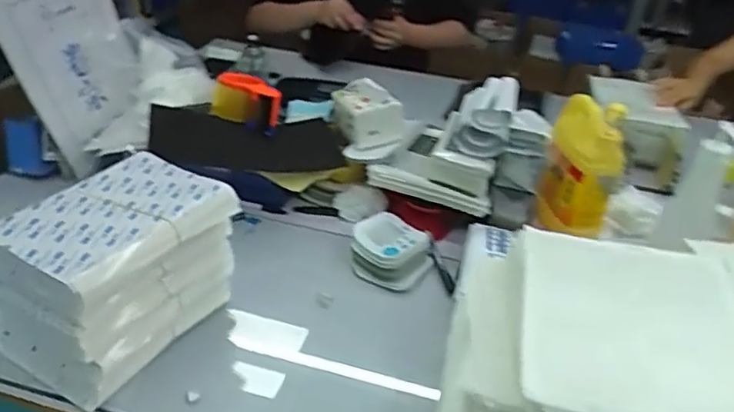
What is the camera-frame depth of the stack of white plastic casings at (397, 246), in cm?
93.8
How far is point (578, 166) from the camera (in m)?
0.897
